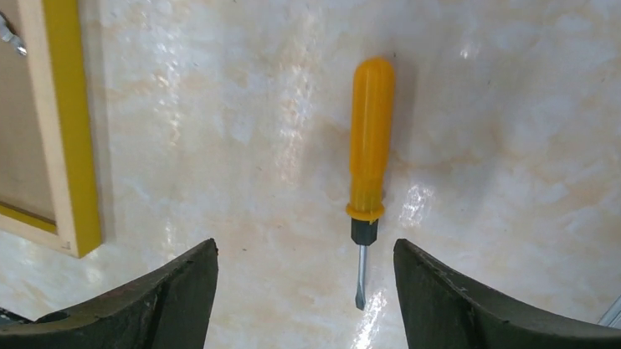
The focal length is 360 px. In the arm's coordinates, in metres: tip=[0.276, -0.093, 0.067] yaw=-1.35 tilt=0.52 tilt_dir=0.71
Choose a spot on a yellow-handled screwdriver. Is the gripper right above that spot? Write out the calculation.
Yellow-handled screwdriver: pixel (373, 83)
Spot straight below the gripper: (333, 197)
Offset right in the image ≈ 0.019 m
Offset up in the image ≈ 0.062 m
Image right, in the arm's axes = (cos(yaw), sin(yaw)) = (cos(-1.35), sin(-1.35)) = (0.219, -0.976)
Image up, in the arm's axes = (-sin(yaw), cos(yaw)) = (0.976, 0.219)
Move = offset right × image right + offset up × image up = 0.019 × (0.219, -0.976) + 0.062 × (0.976, 0.219) = (0.065, -0.005) m
Goal = tip + move = (0.276, -0.093) + (0.065, -0.005) = (0.341, -0.098) m
Length of the move = √(0.065² + (-0.005)²) = 0.065 m
Lined up (within 0.02 m)? 0.065 ≥ 0.02, so no
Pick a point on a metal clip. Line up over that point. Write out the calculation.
Metal clip: pixel (8, 37)
Spot straight below the gripper: (333, 197)
Offset right in the image ≈ -0.193 m
Offset up in the image ≈ 0.078 m
Image right, in the arm's axes = (cos(yaw), sin(yaw)) = (cos(-1.35), sin(-1.35)) = (0.219, -0.976)
Image up, in the arm's axes = (-sin(yaw), cos(yaw)) = (0.976, 0.219)
Move = offset right × image right + offset up × image up = -0.193 × (0.219, -0.976) + 0.078 × (0.976, 0.219) = (0.034, 0.205) m
Goal = tip + move = (0.276, -0.093) + (0.034, 0.205) = (0.310, 0.112) m
Length of the move = √(0.034² + 0.205²) = 0.208 m
Lined up to begin with (within 0.02 m)? 0.208 ≥ 0.02, so no
